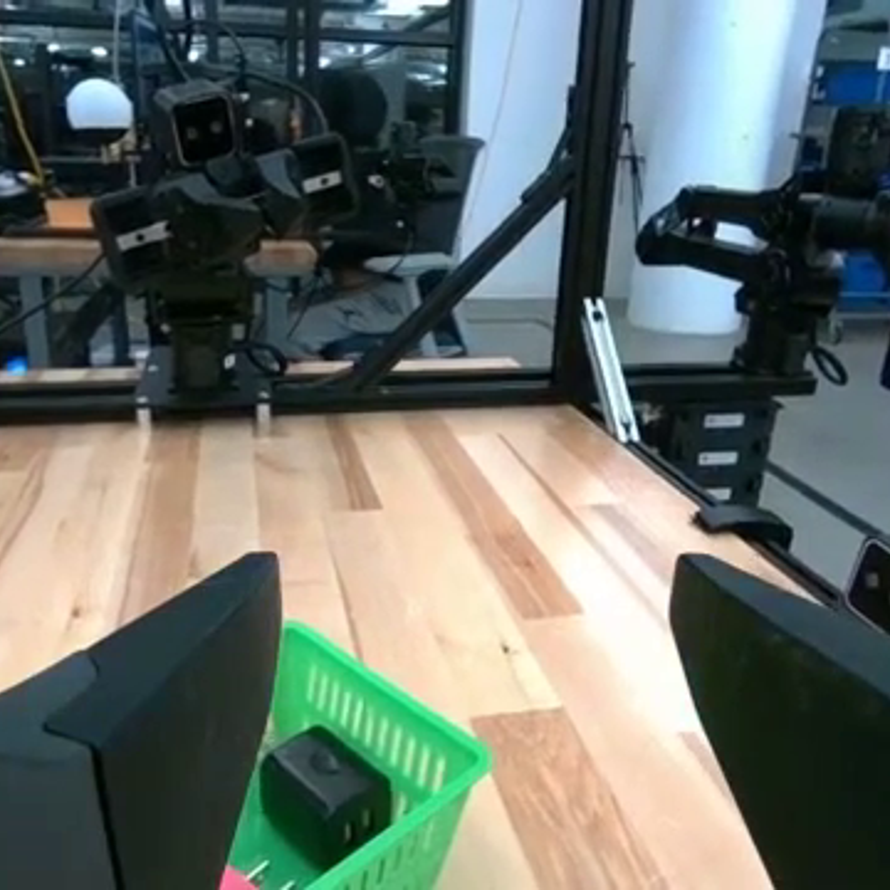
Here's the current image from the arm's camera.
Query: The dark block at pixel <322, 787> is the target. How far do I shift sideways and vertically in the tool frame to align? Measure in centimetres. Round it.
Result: 4 centimeters to the left and 15 centimeters down
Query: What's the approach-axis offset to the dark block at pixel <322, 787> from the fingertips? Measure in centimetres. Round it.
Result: 12 centimeters
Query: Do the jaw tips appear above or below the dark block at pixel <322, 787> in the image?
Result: above
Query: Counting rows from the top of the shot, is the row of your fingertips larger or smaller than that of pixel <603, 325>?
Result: larger
